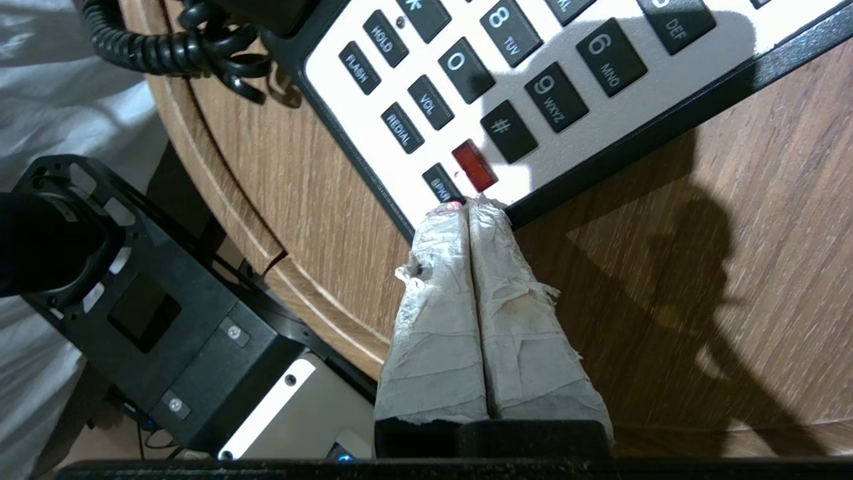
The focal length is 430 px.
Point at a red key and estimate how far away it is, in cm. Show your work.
Position in the image: (475, 165)
Edge pixels: (460, 145), (488, 187)
Apparent size = √((488 − 460)² + (187 − 145)²) = 50 px
Actual size ≈ 1.5 cm
Distance from the camera = focal length × actual size / apparent size = 430 × 1.5 / 50 = 12.9 cm
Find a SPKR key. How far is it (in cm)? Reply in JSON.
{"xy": [441, 187], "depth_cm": 13.4}
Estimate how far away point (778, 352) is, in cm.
14.7
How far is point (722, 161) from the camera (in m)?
0.136
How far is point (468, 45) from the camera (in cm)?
11.3
